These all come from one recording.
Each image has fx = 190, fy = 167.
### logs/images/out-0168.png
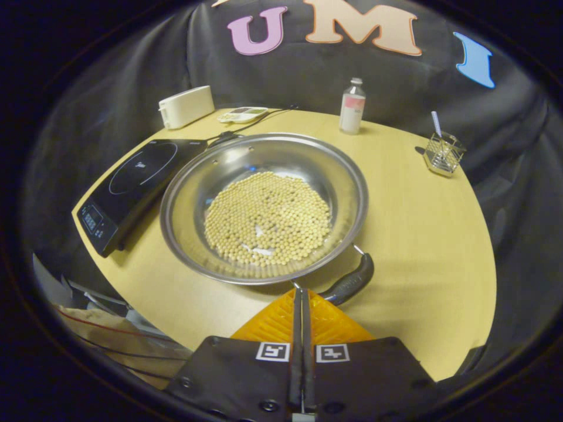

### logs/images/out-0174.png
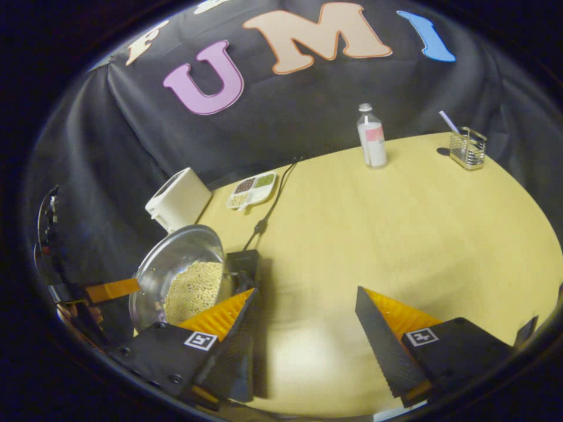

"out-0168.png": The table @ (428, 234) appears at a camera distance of 25.0 centimetres.
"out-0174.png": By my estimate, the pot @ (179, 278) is 33.7 centimetres from the camera.
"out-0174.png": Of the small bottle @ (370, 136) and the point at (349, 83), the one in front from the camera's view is the small bottle @ (370, 136).
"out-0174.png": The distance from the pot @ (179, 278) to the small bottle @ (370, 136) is 56.2 centimetres.
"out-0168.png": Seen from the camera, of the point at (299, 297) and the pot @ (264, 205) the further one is the pot @ (264, 205).
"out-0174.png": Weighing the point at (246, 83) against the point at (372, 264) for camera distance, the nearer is the point at (372, 264).
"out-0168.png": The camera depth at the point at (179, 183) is 25.2 centimetres.
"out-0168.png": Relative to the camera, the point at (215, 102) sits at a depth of 76.3 centimetres.
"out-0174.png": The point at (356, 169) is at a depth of 46.5 centimetres.
